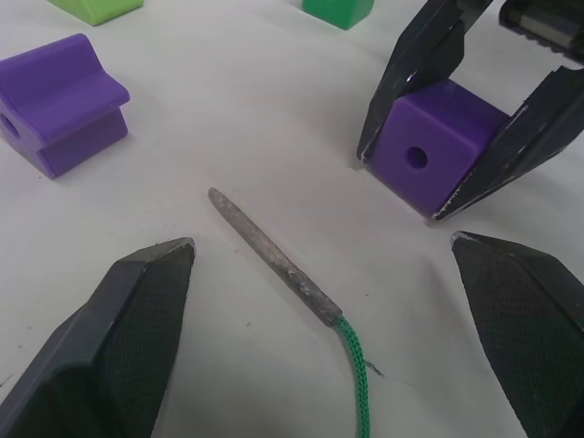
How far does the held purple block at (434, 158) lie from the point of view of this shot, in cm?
Approximately 11.2 centimetres.
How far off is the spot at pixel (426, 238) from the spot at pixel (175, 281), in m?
Approximately 0.078 metres.
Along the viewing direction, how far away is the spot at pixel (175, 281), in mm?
Approximately 89 millimetres.
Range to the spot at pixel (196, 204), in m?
Approximately 0.118 metres.
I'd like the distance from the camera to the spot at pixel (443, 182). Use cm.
Approximately 11.4 centimetres.
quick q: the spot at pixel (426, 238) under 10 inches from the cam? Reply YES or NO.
YES.
